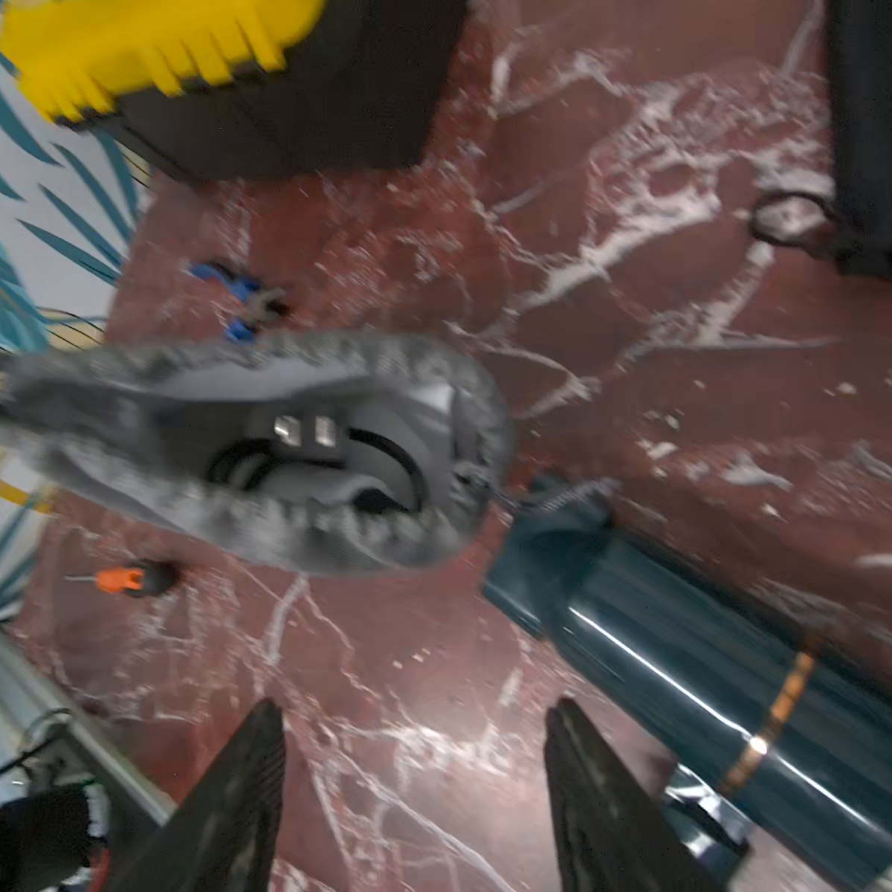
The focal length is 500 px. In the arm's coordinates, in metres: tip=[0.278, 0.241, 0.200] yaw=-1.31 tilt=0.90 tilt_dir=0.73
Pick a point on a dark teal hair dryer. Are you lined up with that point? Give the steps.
Dark teal hair dryer: pixel (817, 748)
Where the gripper would land, going straight down: (578, 664)
Error right in the picture ≈ 0.075 m
Error up in the picture ≈ -0.018 m
Picture right, in the arm's axes = (cos(yaw), sin(yaw)) = (cos(-1.31), sin(-1.31)) = (0.258, -0.966)
Picture up, in the arm's axes = (-sin(yaw), cos(yaw)) = (0.966, 0.258)
Move = error right × picture right + error up × picture up = 0.075 × (0.258, -0.966) + (-0.018) × (0.966, 0.258) = (0.002, -0.077) m
Goal = tip + move = (0.278, 0.241) + (0.002, -0.077) = (0.280, 0.164) m
Length of the move = √(0.002² + (-0.077)²) = 0.077 m
Lined up (within 0.02 m)? 0.077 ≥ 0.02, so no
